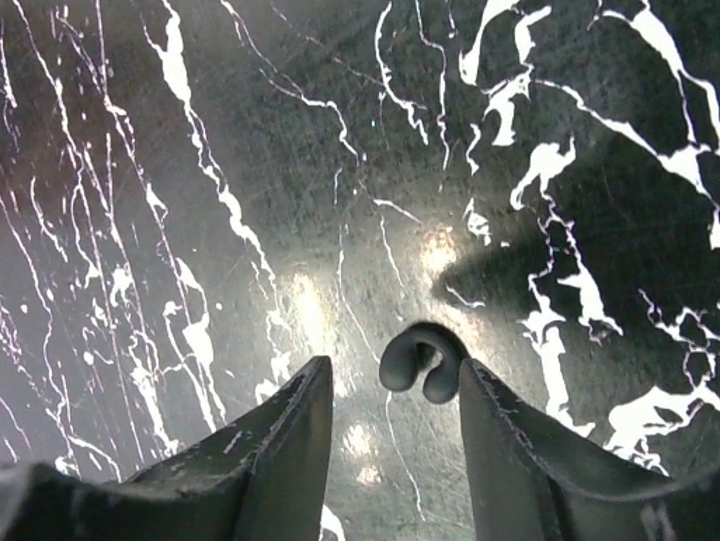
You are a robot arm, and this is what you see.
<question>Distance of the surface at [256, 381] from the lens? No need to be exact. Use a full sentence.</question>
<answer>Along the camera's viewing axis, the surface at [256, 381] is 226 mm out.</answer>
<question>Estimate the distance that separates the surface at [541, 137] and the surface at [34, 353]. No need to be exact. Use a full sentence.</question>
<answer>The direct distance between the surface at [541, 137] and the surface at [34, 353] works out to 283 mm.</answer>
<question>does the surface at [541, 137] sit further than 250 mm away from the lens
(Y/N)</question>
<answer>N</answer>
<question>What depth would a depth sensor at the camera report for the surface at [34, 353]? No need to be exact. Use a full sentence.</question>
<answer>Measured from the camera, the surface at [34, 353] is 303 mm away.</answer>
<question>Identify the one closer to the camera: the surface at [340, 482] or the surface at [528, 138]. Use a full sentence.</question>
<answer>In the comparison between the surface at [340, 482] and the surface at [528, 138], the closer to the camera is the surface at [528, 138].</answer>
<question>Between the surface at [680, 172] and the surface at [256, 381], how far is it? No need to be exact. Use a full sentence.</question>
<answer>The distance from the surface at [256, 381] to the surface at [680, 172] is 169 mm.</answer>
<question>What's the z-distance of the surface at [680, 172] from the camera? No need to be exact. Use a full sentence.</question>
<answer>The camera is separated from the surface at [680, 172] by 134 mm.</answer>
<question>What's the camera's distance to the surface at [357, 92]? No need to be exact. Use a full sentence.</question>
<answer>Judging by eye, the surface at [357, 92] is 173 mm from the camera.</answer>
